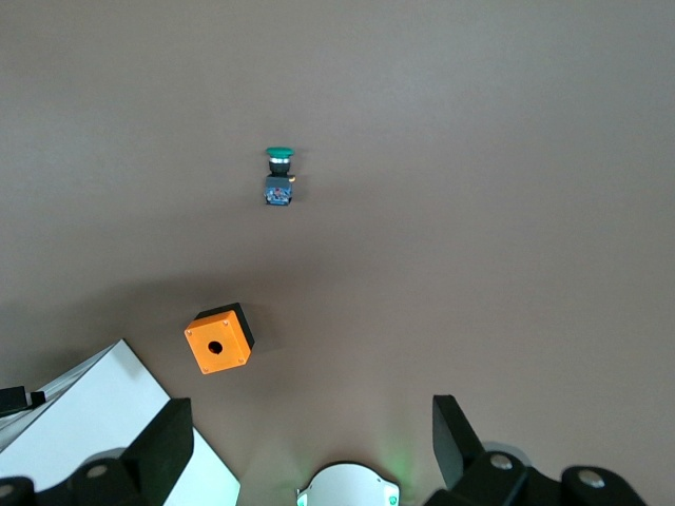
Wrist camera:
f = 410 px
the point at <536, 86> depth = 551 millimeters
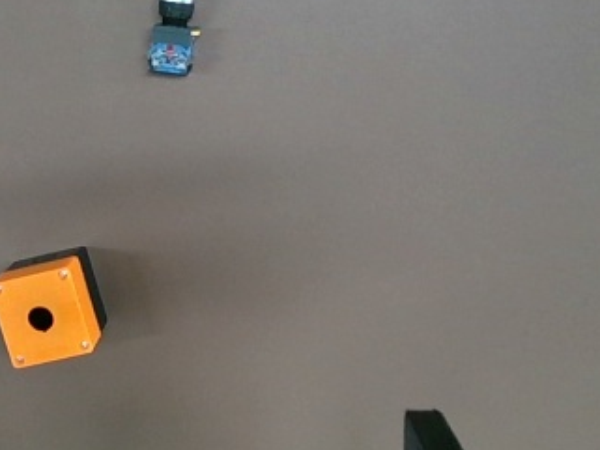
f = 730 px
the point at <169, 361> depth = 684 millimeters
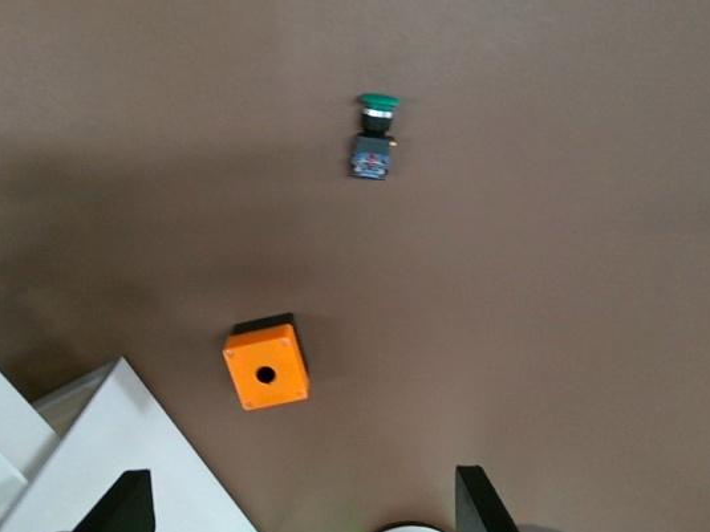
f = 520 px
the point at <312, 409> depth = 632 millimeters
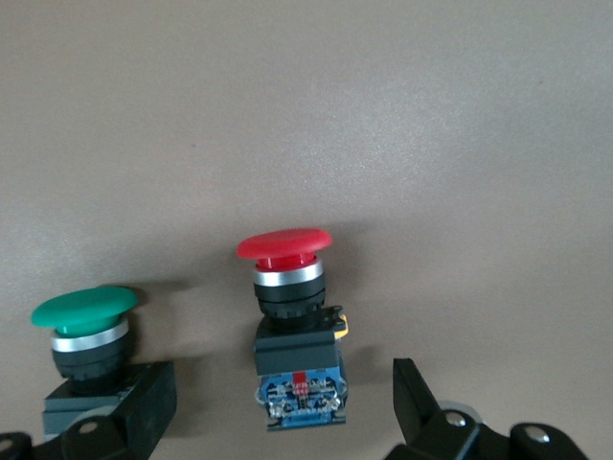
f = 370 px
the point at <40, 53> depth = 168 millimeters
